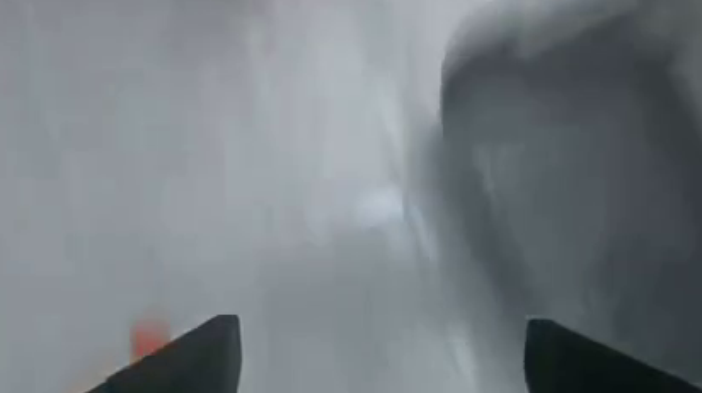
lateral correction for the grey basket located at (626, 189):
13.1 centimetres to the right
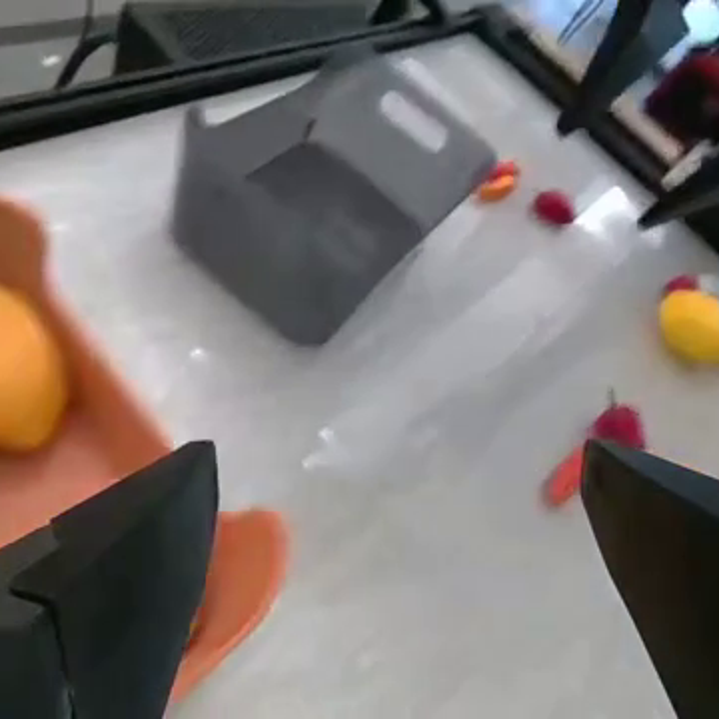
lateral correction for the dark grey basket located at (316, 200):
2.8 centimetres to the left
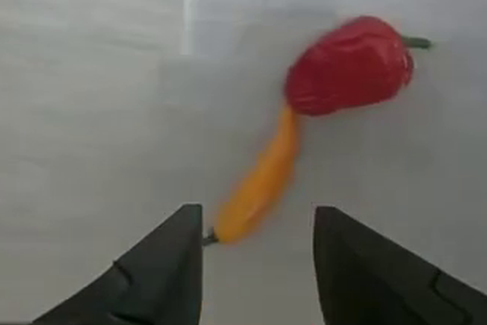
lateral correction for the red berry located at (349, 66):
3.1 centimetres to the right
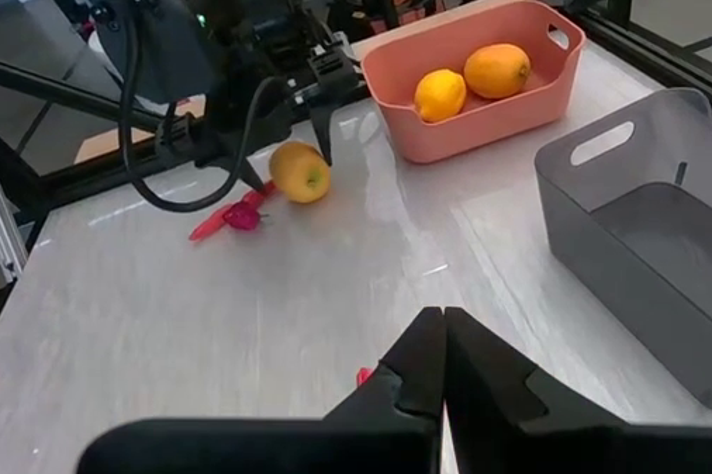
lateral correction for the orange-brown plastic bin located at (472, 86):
6.6 centimetres to the right
